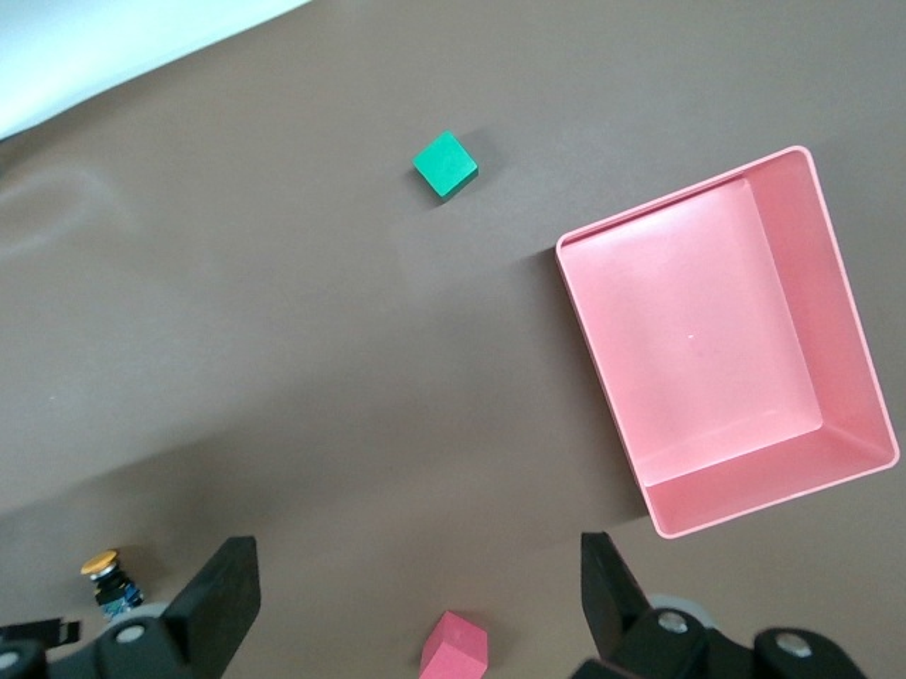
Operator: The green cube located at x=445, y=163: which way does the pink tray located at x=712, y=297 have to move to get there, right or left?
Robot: left
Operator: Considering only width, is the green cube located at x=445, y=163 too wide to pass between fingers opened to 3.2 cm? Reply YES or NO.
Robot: YES
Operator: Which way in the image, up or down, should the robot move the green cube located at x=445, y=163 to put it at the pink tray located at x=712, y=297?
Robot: down
